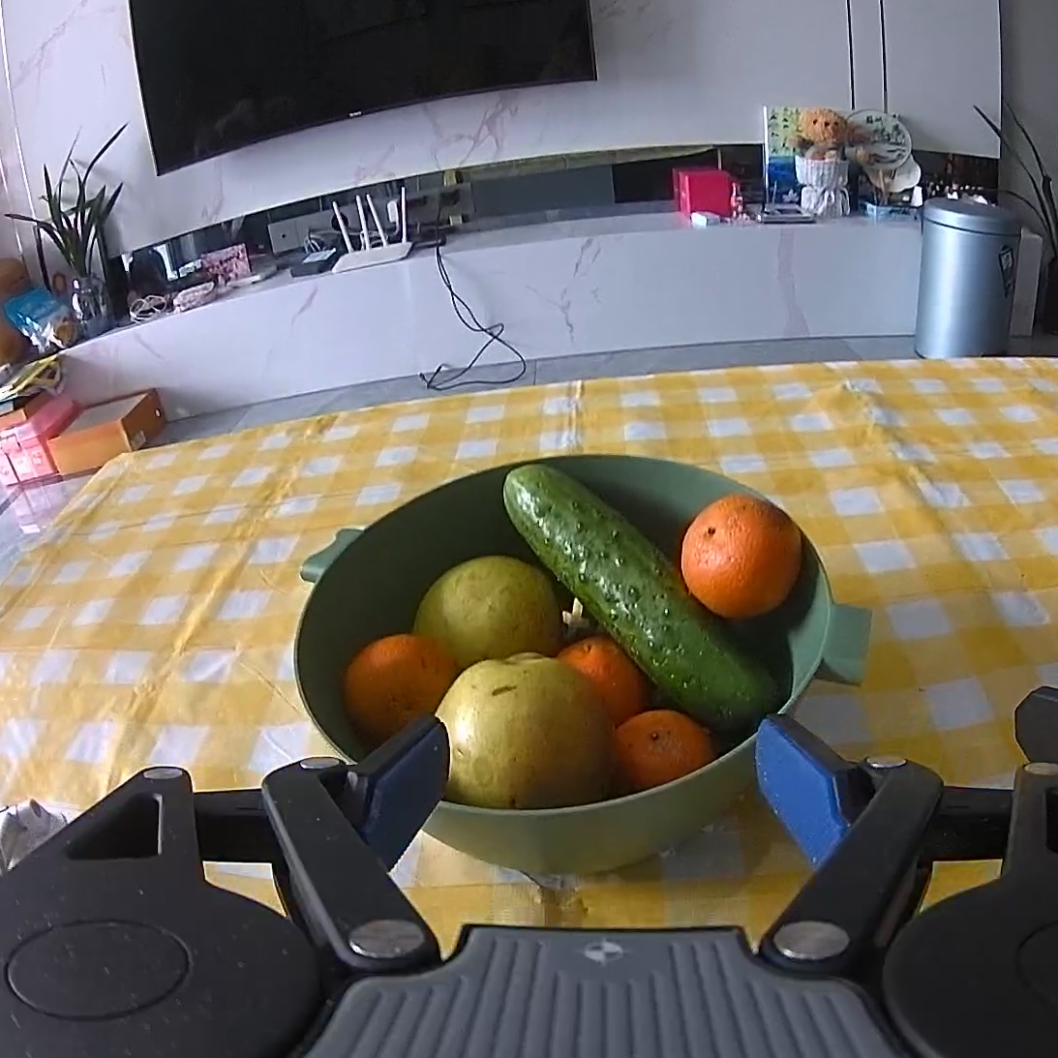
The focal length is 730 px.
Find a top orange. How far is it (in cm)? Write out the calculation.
Location: (741, 556)
Endpoints: (707, 609), (774, 505)
Size in the image = √((774 − 707)² + (609 − 505)²) = 124 px
Actual size ≈ 4.6 cm
Depth = focal length × actual size ÷ size in the image = 730 × 4.6 ÷ 124 = 27.1 cm
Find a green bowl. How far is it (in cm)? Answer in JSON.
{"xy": [367, 589], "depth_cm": 29.8}
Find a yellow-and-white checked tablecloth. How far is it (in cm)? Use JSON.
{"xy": [986, 493], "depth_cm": 42.9}
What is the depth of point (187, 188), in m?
1.614
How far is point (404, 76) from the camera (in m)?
1.446
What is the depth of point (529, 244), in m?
1.596
